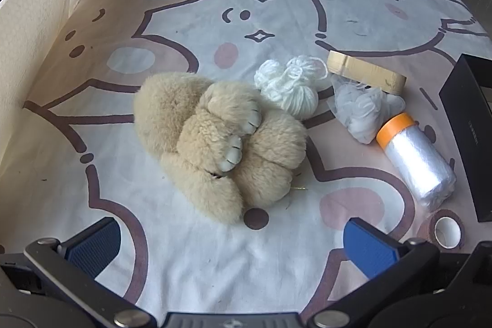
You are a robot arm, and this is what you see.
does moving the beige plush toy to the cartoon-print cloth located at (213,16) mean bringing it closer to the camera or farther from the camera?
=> Farther
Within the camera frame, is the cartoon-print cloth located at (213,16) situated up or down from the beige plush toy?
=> Up
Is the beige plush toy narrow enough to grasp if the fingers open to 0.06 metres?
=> No
